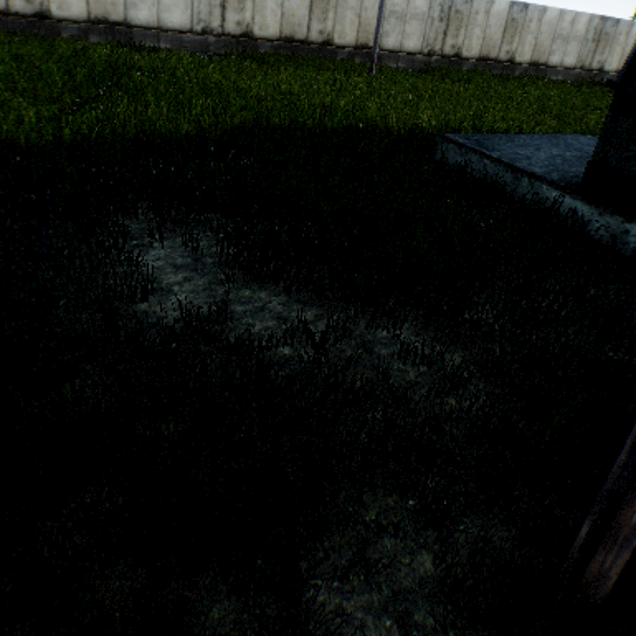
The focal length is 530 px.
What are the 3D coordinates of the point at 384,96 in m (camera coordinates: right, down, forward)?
(1.86, -6.23, 14.10)

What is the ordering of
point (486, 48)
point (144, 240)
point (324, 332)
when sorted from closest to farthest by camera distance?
point (324, 332) → point (144, 240) → point (486, 48)

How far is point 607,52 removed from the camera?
2903 centimetres

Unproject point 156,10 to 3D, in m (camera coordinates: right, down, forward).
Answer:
(-5.97, -11.39, 18.36)

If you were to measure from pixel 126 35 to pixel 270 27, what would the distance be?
5.67 m

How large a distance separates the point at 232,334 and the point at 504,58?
27.7 metres

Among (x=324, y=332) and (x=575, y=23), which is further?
(x=575, y=23)

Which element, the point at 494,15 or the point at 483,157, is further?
the point at 494,15

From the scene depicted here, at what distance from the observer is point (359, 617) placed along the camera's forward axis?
283 cm

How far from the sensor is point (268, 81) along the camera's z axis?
13.8 meters

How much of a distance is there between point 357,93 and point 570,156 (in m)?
6.98

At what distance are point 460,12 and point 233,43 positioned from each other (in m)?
11.4

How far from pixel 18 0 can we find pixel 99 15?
98.2 inches

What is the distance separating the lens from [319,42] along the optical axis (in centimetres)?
2156

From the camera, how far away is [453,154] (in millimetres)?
9435

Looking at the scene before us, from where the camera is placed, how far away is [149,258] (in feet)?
18.5

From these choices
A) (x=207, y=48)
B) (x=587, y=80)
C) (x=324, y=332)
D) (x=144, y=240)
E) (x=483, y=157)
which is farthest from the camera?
(x=587, y=80)

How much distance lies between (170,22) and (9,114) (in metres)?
13.4

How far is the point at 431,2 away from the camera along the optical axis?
2274cm

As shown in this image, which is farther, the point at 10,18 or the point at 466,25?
the point at 466,25

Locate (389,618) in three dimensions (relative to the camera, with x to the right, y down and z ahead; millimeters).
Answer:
(337, 1380, 2660)

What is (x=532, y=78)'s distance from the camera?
25541 mm

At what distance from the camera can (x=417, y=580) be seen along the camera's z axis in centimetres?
302
